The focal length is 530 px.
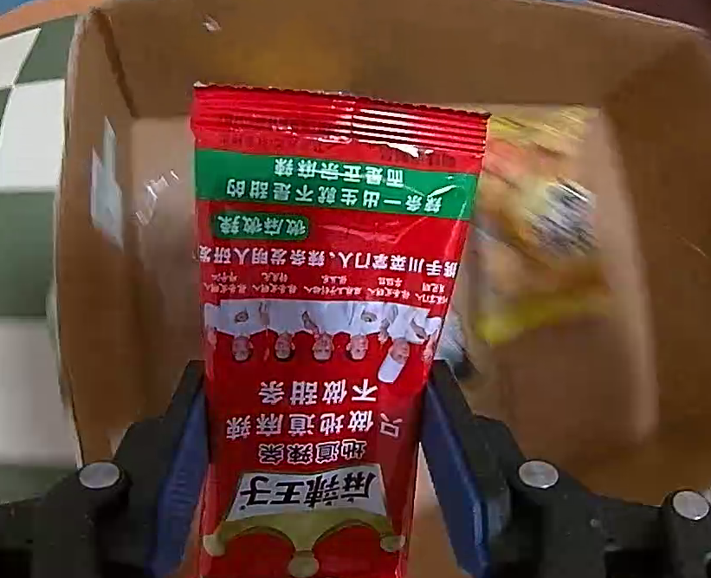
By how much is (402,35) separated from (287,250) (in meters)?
0.161

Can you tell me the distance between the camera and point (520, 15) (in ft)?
0.678

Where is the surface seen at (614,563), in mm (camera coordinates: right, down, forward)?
(41, 44, 68)

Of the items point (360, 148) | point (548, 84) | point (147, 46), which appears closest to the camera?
point (360, 148)

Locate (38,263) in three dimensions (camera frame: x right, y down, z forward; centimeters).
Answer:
(-16.5, -1.0, 24.1)

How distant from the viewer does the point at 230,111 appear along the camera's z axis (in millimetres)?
87

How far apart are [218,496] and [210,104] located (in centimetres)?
8.3

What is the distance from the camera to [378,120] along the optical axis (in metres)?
0.092

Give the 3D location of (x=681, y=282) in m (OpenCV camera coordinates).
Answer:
(0.215, 0.000, 0.299)

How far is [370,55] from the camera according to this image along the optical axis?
0.228 meters

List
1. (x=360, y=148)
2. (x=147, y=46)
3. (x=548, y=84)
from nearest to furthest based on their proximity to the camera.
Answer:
(x=360, y=148), (x=147, y=46), (x=548, y=84)

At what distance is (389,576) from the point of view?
121 mm

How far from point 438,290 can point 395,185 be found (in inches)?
0.92

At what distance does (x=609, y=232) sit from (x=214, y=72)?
0.854 feet

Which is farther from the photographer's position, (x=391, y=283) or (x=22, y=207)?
(x=22, y=207)

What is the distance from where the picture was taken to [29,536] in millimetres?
64

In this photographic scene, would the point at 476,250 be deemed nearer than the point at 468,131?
No

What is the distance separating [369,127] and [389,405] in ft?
0.185

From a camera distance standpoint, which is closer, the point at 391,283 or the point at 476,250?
the point at 391,283

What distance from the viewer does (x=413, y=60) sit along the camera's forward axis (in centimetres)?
23.8

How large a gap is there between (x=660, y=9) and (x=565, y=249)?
66.94 inches

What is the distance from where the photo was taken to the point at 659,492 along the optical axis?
0.793 ft

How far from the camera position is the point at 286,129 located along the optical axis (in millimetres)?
90
